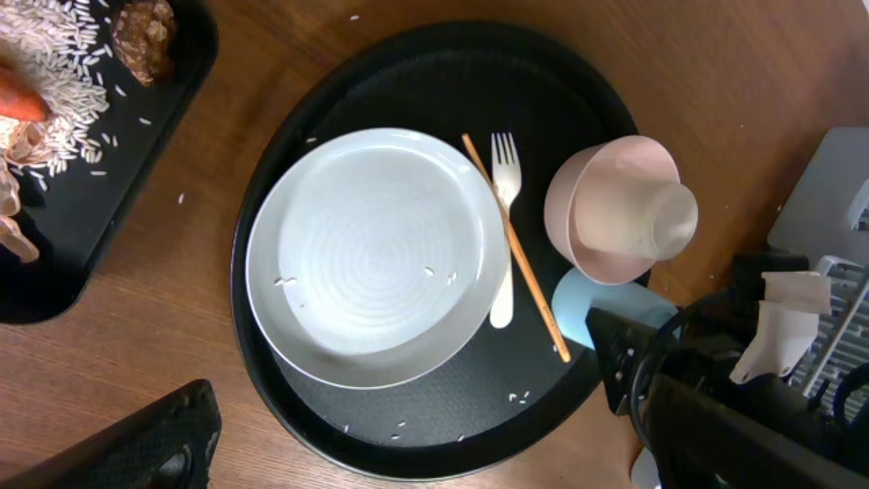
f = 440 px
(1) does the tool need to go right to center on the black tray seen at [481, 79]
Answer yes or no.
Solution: Yes.
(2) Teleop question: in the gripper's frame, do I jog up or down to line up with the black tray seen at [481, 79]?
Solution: Move the gripper up.
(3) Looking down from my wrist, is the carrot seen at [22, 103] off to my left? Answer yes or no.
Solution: Yes.
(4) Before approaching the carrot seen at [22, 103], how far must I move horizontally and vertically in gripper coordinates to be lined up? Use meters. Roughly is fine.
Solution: It's 0.21 m left and 0.04 m up in the gripper's frame.
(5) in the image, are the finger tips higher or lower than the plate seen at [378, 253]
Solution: The finger tips are lower in the image.
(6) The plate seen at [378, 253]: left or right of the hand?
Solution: For the plate seen at [378, 253], it's left.
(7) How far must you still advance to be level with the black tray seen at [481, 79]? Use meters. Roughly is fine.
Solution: About 0.28 m, forward only.
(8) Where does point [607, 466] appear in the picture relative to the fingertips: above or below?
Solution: In the picture, point [607, 466] is below the fingertips.
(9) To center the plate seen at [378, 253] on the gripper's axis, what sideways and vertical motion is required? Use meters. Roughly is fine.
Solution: To center the plate seen at [378, 253] on the tool axis, the gripper moves 0.04 m left and 0.08 m down.
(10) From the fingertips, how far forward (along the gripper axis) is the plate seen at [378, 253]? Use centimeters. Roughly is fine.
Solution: Approximately 22 cm.
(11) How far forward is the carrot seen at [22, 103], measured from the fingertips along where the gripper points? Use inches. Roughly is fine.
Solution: 6 in in the pointing direction.
